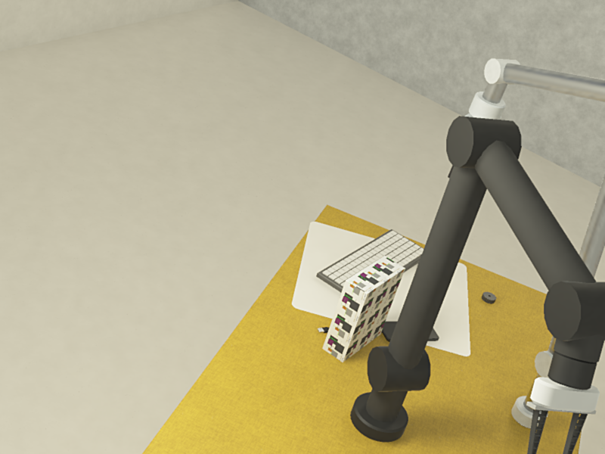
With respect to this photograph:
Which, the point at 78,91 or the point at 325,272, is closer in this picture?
the point at 325,272

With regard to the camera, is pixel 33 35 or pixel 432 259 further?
pixel 33 35

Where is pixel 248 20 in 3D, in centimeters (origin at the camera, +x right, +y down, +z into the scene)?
(-34.6, -132.3, 620.7)

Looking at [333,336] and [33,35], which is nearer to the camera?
[333,336]

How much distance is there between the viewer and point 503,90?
2191 millimetres

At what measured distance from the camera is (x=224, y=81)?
5.336 meters

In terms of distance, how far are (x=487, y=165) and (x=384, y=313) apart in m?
0.674

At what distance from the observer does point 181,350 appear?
11.104 ft

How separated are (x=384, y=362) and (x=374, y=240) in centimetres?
74.2

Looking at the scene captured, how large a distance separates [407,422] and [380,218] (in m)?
2.563

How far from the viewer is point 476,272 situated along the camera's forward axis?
2614mm

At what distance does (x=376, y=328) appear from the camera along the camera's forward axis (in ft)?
7.311

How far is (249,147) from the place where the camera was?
4.768m

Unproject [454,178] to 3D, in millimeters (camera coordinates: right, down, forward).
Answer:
(267, -84, 1703)

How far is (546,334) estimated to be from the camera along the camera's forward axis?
244.8 centimetres

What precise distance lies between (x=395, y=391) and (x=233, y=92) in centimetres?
352.7

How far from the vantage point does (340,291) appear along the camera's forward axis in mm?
2372
